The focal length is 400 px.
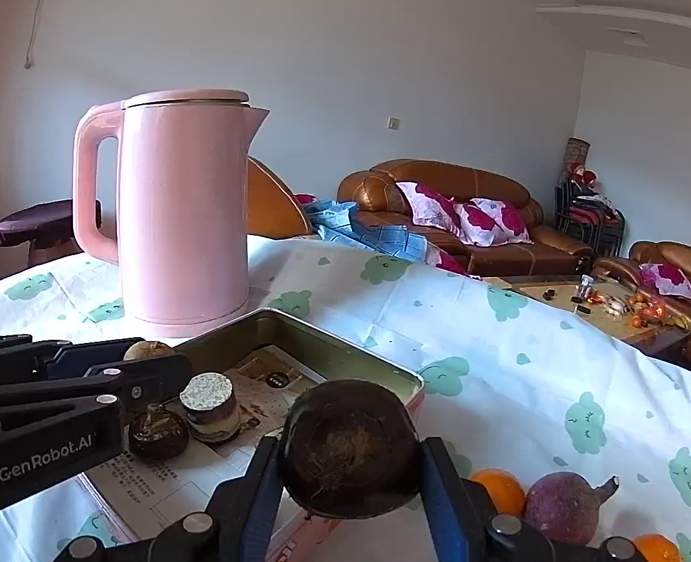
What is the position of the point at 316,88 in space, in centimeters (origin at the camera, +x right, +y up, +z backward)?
(-19.0, 130.8, -244.6)

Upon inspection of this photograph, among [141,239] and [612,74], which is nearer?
[141,239]

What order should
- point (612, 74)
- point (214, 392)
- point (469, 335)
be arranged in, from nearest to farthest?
1. point (214, 392)
2. point (469, 335)
3. point (612, 74)

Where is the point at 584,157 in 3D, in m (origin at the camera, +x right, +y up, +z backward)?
(2.660, 1.511, -3.770)

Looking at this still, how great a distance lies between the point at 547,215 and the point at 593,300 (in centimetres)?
256.4

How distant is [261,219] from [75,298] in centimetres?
91.4

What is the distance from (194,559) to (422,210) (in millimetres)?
2457

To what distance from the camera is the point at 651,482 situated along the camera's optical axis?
223 millimetres

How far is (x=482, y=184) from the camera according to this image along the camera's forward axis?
10.156ft

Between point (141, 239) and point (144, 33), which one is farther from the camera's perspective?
point (144, 33)

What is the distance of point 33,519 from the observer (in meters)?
0.141

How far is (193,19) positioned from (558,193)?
11.990 ft

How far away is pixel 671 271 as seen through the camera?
2514 millimetres

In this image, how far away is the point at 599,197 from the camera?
334.8 centimetres

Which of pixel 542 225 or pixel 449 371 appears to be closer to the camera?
pixel 449 371

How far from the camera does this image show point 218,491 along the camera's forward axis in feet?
0.271

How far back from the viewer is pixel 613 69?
3248 millimetres

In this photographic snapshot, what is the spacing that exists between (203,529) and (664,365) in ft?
1.411

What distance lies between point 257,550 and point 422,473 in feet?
0.170

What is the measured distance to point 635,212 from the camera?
3.295 meters

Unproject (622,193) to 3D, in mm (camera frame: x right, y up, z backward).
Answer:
(2907, 1060, -3415)

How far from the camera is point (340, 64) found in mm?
2452

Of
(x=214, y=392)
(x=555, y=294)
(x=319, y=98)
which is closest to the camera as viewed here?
(x=214, y=392)
